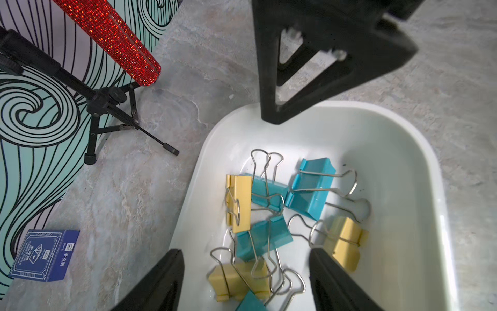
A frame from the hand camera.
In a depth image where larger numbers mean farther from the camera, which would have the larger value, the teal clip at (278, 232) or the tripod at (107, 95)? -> the tripod
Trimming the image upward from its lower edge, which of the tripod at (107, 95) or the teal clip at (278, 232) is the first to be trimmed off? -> the teal clip
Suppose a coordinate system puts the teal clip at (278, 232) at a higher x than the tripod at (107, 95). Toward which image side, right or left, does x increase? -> right
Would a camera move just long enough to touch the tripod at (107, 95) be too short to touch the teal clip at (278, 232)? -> no
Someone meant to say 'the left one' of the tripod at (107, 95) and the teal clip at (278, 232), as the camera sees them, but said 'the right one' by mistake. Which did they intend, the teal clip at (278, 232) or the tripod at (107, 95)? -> the tripod
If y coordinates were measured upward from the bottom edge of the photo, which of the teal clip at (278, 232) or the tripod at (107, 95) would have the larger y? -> the tripod
